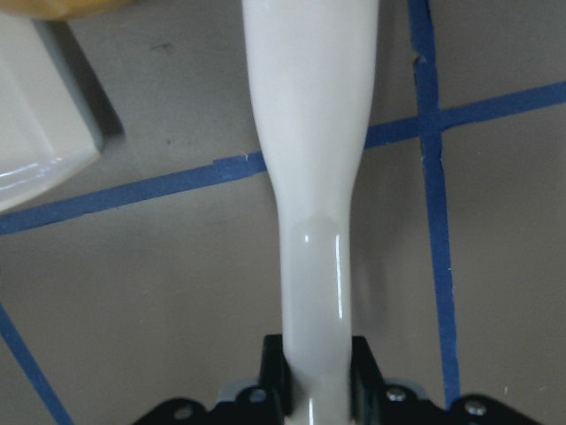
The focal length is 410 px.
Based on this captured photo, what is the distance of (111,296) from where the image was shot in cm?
21.8

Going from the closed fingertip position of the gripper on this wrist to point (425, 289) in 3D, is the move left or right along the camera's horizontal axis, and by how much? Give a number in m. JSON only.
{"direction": "right", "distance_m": 0.065}

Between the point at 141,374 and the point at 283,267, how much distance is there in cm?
15.7

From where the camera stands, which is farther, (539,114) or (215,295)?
(215,295)

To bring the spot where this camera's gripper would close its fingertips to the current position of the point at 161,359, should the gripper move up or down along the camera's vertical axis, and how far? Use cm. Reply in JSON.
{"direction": "down", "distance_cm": 2.7}

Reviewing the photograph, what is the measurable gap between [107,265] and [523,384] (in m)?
0.259

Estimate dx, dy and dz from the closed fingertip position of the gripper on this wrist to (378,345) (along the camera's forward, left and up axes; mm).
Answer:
(79, -42, -19)

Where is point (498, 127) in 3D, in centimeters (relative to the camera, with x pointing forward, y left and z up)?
(19.3, -9.9, 3.9)

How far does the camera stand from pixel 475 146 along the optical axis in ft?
0.643

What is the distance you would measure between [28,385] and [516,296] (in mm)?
287

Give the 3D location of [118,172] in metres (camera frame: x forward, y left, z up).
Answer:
(0.193, 0.080, 0.018)

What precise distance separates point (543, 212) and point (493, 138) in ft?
0.167

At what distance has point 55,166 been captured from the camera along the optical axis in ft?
0.626

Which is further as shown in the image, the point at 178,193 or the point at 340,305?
the point at 178,193

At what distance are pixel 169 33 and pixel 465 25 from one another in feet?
0.415

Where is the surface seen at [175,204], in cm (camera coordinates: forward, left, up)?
(20.1, 5.5, 0.2)

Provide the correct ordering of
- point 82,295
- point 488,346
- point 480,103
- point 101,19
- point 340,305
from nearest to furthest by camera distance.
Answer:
1. point 340,305
2. point 101,19
3. point 480,103
4. point 82,295
5. point 488,346

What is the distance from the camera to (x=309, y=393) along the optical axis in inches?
5.21

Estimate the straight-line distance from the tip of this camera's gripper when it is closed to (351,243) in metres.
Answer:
0.071

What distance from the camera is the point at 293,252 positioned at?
129 millimetres

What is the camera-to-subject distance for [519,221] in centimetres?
21.0

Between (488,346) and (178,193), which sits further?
(488,346)

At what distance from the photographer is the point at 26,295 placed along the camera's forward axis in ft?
0.708

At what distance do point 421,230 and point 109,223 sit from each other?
15.8 cm

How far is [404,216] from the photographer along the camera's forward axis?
0.208 metres

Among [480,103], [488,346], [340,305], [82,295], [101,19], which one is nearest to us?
[340,305]

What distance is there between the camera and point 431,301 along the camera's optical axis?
0.227 meters
